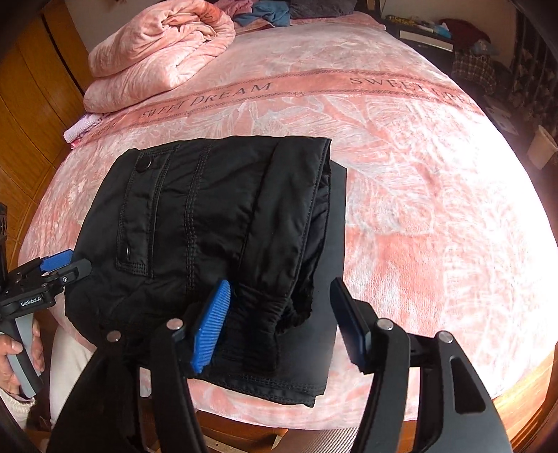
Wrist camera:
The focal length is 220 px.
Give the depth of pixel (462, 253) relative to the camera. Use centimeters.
17.5 cm.
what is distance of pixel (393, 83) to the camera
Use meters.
0.360 m.
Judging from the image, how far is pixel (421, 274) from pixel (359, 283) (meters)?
0.066 m.
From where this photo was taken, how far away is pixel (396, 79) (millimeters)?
371 mm.
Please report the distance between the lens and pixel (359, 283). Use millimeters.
186 mm.
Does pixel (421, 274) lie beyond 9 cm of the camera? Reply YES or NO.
YES.
